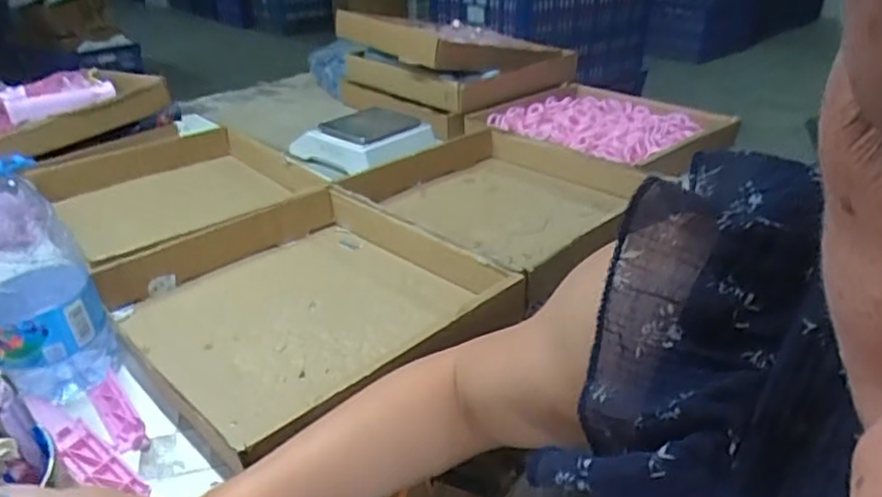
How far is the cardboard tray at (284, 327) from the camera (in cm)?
73.0
